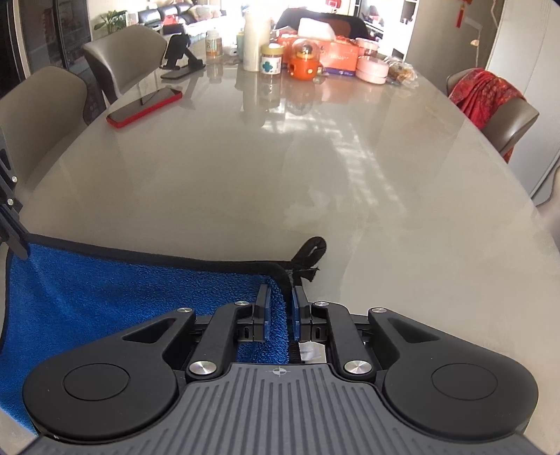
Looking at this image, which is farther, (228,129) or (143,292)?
(228,129)

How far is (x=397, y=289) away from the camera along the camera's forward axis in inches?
9.00

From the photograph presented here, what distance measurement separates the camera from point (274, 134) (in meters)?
0.366

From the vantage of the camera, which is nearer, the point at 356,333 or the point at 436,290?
the point at 356,333

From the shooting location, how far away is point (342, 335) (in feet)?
0.238

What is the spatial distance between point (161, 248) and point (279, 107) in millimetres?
316

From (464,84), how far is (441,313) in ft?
3.459

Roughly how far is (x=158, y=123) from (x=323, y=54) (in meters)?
0.423

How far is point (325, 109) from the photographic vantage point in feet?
1.417

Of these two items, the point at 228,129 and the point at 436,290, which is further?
the point at 228,129

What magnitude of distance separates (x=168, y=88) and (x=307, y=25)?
385 mm

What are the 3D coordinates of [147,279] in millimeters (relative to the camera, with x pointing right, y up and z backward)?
(-117, -40, -204)

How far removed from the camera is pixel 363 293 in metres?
0.225

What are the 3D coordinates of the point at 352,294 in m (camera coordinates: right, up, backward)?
(0.061, -0.054, -0.224)

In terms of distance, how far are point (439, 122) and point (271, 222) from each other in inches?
18.70

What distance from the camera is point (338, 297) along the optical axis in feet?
0.728

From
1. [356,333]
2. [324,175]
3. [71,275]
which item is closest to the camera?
[356,333]

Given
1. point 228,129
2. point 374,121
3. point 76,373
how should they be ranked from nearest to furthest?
point 76,373, point 228,129, point 374,121

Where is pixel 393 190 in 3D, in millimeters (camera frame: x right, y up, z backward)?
(140, 55, -312)

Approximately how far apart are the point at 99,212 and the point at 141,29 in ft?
3.531

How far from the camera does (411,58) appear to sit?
6.789 ft

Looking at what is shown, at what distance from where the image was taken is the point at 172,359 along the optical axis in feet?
0.212

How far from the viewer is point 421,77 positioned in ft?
2.321
